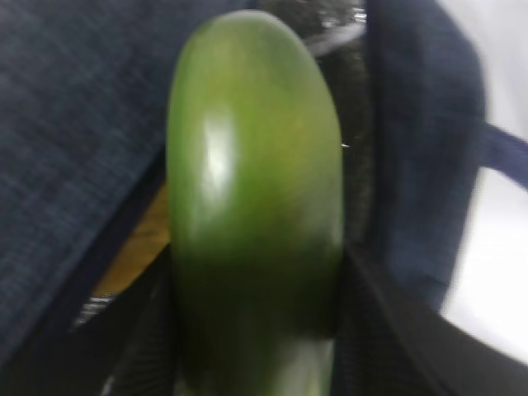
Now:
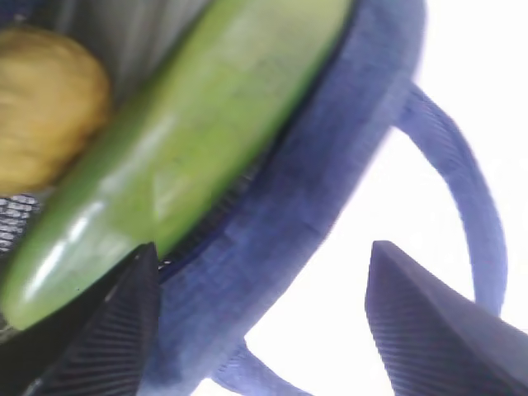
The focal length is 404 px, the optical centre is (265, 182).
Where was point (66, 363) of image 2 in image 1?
on the gripper
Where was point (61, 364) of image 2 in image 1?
on the gripper
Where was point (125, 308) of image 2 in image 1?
on the gripper
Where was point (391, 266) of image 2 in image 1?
on the gripper
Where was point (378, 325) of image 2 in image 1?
on the gripper
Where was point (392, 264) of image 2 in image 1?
on the gripper
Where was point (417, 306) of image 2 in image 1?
on the gripper
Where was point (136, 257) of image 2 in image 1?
on the gripper
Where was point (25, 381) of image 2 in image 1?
on the gripper
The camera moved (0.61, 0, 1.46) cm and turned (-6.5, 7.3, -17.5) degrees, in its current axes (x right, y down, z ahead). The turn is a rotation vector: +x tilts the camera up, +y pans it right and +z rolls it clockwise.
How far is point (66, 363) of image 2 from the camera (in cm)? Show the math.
Same point in image 1: it moves with the camera, so can't triangulate
Depth ~ 6.5 cm
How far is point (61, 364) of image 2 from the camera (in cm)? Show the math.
Same point in image 1: it moves with the camera, so can't triangulate
Depth ~ 6.4 cm
